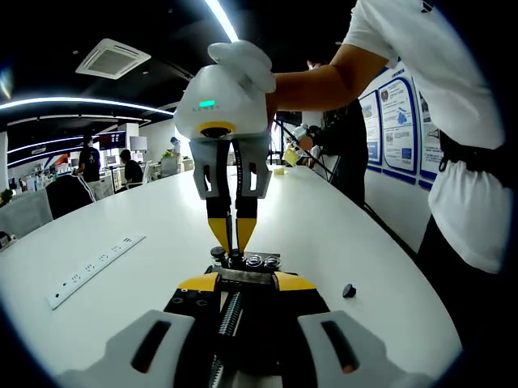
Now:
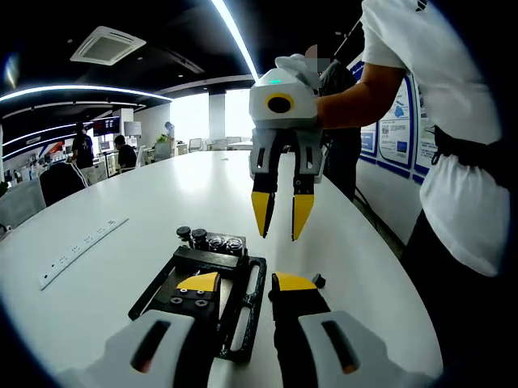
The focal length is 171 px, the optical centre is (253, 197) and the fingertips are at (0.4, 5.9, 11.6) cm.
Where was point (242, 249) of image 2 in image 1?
[279, 267]
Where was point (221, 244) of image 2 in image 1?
[258, 263]
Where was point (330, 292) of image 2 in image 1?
[361, 301]
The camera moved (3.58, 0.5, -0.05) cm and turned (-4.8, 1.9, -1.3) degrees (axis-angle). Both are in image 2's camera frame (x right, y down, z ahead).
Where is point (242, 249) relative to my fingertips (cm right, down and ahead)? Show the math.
Same point in image 1: (279, 267)
Lens distortion: too large to triangulate
Depth ≈ 19.4 cm
Right of the camera ≈ -1.3 cm
Down from the camera ≈ 6.1 cm
From the fingertips = (right, down, depth) - fingertips = (-1.3, 6.1, 19.4) - (0.4, 5.9, 11.6) = (-1.7, 0.2, 7.8) cm
Would closing now pinch that exact spot? no
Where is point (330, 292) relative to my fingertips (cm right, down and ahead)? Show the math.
Same point in image 1: (361, 301)
Lens distortion: too large to triangulate
Depth ≈ 17.5 cm
Right of the camera ≈ 9.8 cm
Down from the camera ≈ 12.0 cm
From the fingertips = (right, down, depth) - fingertips = (9.8, 12.0, 17.5) - (0.4, 5.9, 11.6) = (9.4, 6.1, 5.9) cm
Would closing now pinch that exact spot? no
